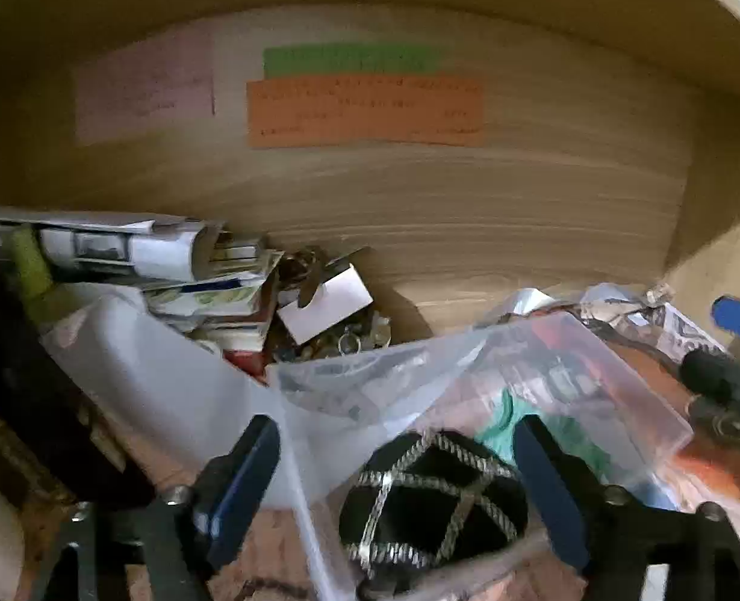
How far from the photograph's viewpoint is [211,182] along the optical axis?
29.9 cm

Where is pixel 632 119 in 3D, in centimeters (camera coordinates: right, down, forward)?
(28.6, -21.0, 29.9)

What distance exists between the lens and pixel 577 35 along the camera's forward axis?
0.781 ft

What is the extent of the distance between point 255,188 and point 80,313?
0.187m

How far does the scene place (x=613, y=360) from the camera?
247 millimetres

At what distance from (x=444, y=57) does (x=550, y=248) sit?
0.775ft

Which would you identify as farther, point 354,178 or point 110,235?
point 354,178

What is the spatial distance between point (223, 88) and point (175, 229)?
5.64 inches

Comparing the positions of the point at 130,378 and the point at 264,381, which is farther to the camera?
the point at 264,381

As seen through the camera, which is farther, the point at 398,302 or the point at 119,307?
the point at 398,302

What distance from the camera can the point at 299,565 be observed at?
18.5cm

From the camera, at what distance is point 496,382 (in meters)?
0.324

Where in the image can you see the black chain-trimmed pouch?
(433, 507)

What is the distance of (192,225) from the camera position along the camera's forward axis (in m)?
0.237

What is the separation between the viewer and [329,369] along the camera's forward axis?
0.809ft

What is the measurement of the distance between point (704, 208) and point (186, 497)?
554 mm

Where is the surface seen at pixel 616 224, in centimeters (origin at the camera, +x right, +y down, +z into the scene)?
(29.6, -9.8, 37.0)

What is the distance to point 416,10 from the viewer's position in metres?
0.240
